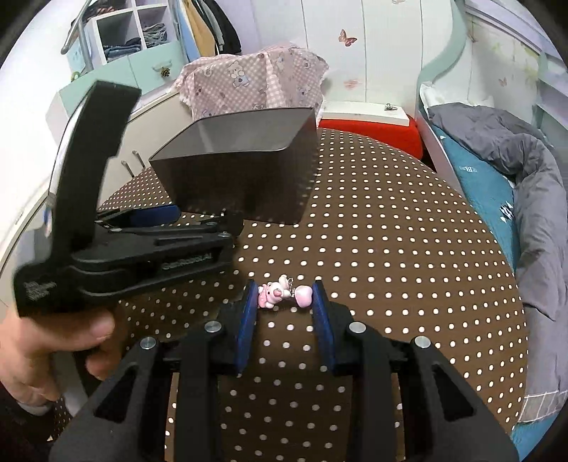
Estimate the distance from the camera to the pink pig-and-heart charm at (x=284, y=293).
4.9 inches
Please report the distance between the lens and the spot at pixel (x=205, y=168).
6.4 inches
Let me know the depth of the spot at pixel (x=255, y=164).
5.7 inches
